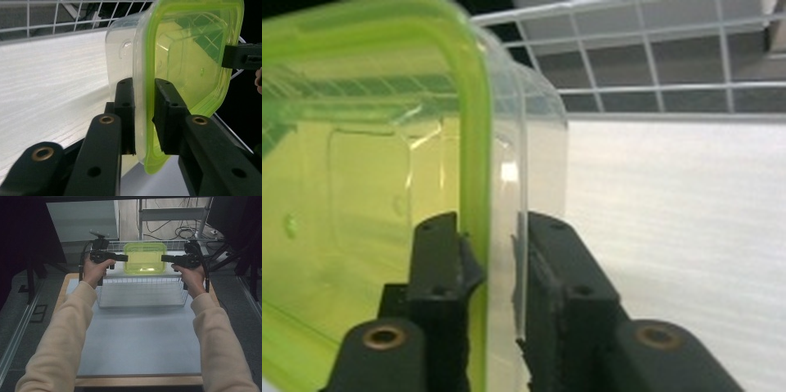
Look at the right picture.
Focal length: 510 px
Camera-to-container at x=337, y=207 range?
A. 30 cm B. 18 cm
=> B
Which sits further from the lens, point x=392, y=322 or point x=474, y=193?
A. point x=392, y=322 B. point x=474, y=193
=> B
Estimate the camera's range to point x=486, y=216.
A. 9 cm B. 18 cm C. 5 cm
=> A
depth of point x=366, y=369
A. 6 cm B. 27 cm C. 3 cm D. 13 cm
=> A
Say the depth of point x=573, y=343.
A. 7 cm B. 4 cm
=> A
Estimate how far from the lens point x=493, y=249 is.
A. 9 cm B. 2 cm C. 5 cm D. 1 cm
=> A
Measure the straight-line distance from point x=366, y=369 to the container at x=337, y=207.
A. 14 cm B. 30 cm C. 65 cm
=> A
